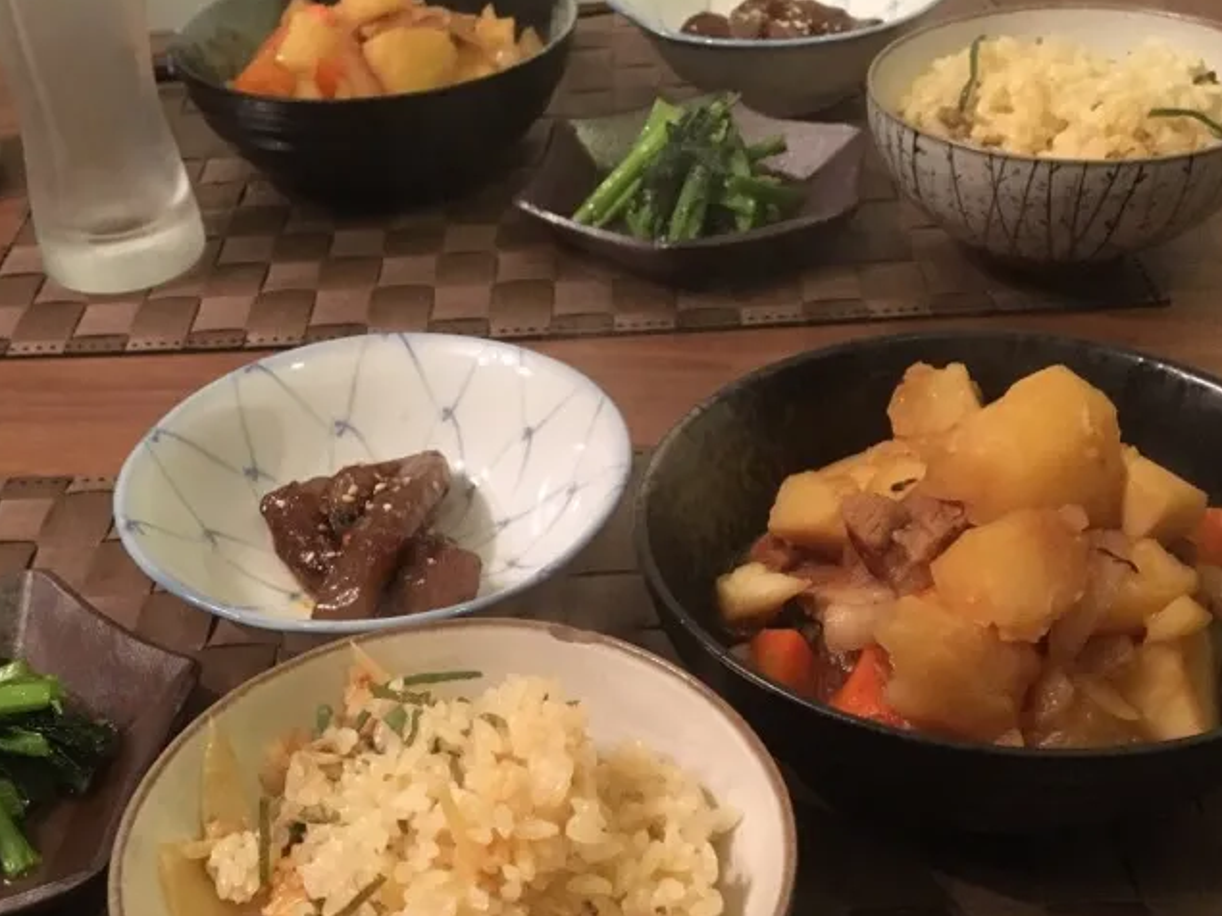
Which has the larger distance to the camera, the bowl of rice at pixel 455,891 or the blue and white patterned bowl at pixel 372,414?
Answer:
The blue and white patterned bowl
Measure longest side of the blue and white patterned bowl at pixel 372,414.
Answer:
Roughly 12.8 centimeters
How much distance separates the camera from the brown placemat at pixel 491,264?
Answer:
Roughly 61.0 centimeters
